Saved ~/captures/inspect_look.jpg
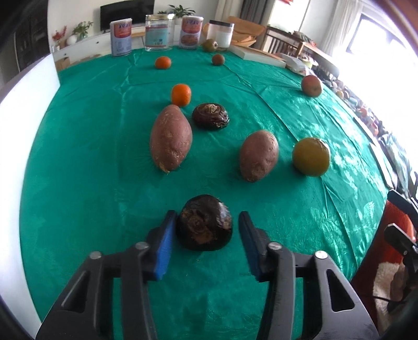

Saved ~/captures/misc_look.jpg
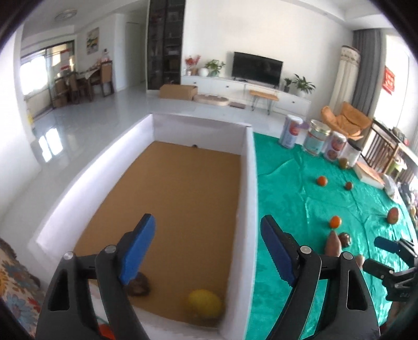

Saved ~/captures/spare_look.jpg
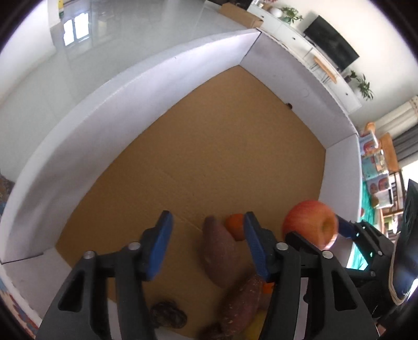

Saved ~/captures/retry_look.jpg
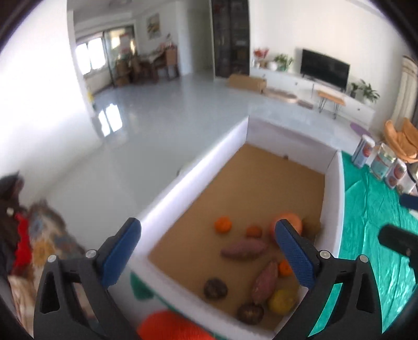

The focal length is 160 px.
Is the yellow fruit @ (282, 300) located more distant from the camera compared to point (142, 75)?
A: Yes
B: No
B
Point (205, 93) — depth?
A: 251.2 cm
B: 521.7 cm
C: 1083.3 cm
A
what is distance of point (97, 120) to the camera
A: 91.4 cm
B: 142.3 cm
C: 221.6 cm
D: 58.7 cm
C
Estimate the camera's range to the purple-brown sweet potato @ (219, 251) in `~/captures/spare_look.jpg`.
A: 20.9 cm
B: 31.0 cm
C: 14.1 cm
C
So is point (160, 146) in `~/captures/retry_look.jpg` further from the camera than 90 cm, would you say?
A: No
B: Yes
B
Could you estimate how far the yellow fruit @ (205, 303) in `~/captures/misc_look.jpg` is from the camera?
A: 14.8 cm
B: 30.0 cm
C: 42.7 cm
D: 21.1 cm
A
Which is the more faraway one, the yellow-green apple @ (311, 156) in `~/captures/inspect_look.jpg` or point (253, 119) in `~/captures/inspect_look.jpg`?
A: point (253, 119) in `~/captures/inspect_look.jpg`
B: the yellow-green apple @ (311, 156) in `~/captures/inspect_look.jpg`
A
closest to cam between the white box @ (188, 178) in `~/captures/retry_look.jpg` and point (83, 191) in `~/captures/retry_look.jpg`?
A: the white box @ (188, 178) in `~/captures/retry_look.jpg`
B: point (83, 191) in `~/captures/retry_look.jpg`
A
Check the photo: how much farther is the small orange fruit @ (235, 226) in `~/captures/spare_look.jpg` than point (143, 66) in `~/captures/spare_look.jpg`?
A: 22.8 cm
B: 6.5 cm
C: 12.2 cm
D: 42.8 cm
B
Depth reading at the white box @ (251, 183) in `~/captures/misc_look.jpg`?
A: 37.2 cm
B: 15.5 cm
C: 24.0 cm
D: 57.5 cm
C
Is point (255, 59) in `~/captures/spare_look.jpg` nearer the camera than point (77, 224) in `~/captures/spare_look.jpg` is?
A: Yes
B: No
B
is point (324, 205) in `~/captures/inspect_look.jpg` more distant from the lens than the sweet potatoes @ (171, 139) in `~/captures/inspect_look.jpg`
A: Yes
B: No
A
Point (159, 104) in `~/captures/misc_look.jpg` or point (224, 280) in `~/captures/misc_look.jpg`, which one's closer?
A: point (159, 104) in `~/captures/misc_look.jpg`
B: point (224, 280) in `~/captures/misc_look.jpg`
B
